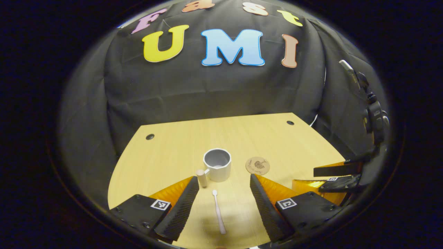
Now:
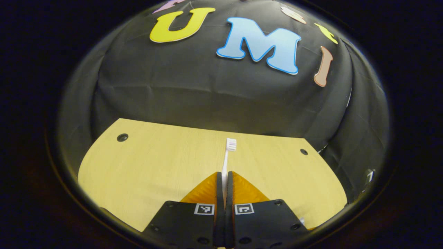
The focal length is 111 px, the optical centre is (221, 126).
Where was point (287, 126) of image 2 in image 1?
[271, 105]
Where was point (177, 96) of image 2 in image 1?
[183, 99]
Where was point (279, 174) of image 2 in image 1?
[264, 137]
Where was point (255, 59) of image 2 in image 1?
[230, 62]
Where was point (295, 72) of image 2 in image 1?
[263, 63]
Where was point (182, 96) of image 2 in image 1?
[186, 99]
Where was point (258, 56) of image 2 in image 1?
[231, 59]
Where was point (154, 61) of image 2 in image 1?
[159, 78]
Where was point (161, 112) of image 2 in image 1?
[174, 113]
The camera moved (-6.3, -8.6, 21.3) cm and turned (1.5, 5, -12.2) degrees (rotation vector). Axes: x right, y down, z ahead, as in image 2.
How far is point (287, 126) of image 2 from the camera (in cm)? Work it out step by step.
Match in image 1: (271, 105)
Lens distortion: too large to triangulate
Depth by eye ≈ 60.4 cm
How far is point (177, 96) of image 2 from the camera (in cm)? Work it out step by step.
Match in image 1: (183, 99)
Lens distortion: too large to triangulate
Depth by eye ≈ 48.8 cm
